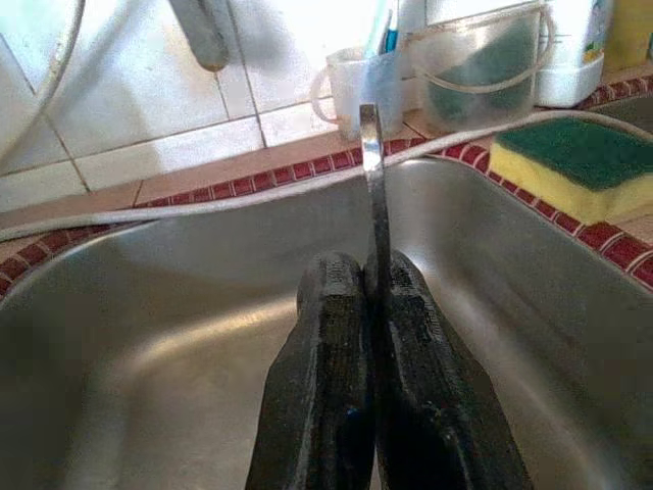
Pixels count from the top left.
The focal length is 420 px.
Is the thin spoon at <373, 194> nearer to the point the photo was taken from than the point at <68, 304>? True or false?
true

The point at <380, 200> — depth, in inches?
2.7 inches.

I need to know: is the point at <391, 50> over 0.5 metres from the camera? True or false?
false

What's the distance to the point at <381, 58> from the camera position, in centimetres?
The camera is 35.8 centimetres from the point at <381, 58>.

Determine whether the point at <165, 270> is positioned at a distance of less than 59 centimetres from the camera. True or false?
true

